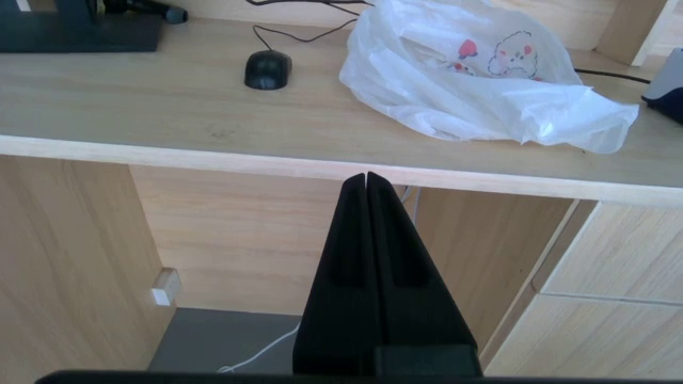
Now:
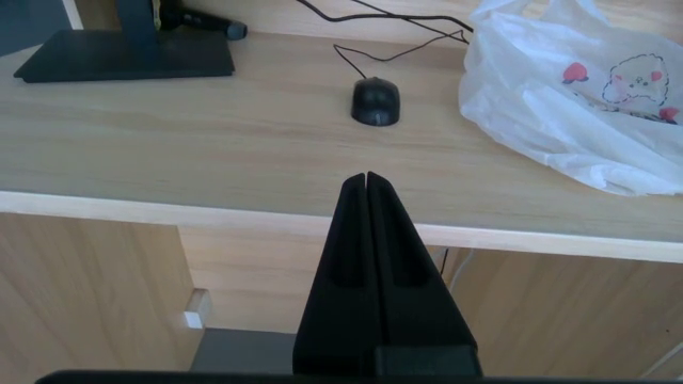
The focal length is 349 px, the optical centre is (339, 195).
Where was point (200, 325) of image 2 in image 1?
[167, 302]
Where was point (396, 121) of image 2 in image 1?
[283, 86]
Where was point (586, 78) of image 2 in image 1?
[476, 53]
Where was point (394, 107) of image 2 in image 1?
[281, 74]
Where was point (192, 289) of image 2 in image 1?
[160, 268]
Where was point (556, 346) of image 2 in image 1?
[461, 303]
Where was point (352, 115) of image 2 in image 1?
[244, 81]
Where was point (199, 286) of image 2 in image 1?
[166, 265]
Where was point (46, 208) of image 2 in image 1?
out of view
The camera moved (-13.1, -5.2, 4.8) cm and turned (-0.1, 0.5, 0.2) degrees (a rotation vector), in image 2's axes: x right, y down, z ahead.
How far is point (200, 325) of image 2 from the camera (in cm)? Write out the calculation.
Same point in image 1: (167, 302)
Lens distortion: small
Without the rotation = (167, 302) rotated by (0.1, -0.5, -0.2) degrees = (164, 302)
Parallax in x = 164 - 200 = -36 px
Pixels from centre = 164 - 339 = -175 px
Depth = (focal length * move right - pixels from centre * move ahead) / parallax = (349 * (-13.1) - (-175) * 4.8) / (-36) = (-4571.9 - (-840)) / (-36) = -3731.9 / (-36) = 103.7 cm
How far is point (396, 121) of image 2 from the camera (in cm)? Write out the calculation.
Same point in image 1: (283, 86)
Lens distortion: small
Without the rotation = (283, 86) rotated by (0.1, -0.5, -0.2) degrees = (279, 85)
Parallax in x = 279 - 396 = -117 px
Pixels from centre = 279 - 339 = -60 px
Depth = (focal length * move right - pixels from centre * move ahead) / parallax = (349 * (-13.1) - (-60) * 4.8) / (-117) = (-4571.9 - (-288)) / (-117) = -4283.9 / (-117) = 36.6 cm
